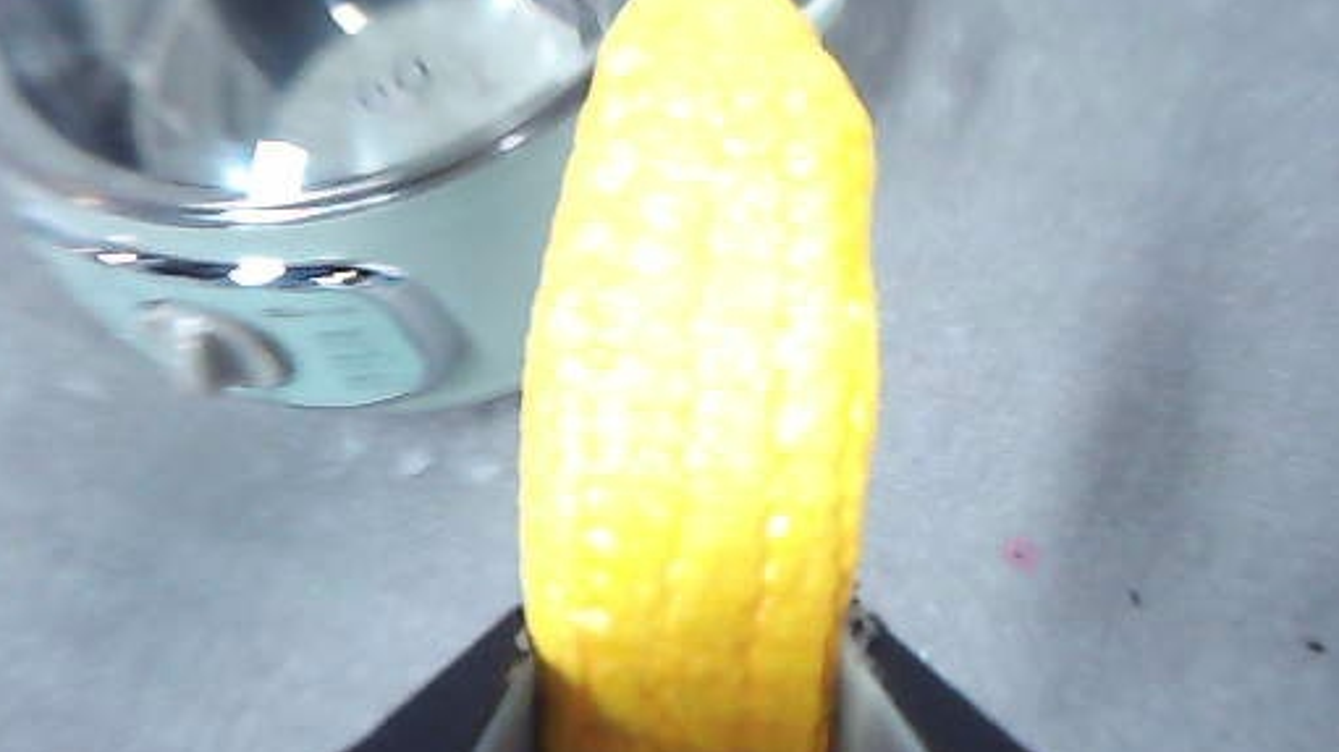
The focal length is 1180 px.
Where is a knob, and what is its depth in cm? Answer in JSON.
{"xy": [205, 347], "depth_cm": 32.2}
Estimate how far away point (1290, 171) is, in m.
0.42
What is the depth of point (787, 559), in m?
0.11
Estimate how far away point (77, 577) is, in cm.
39.9
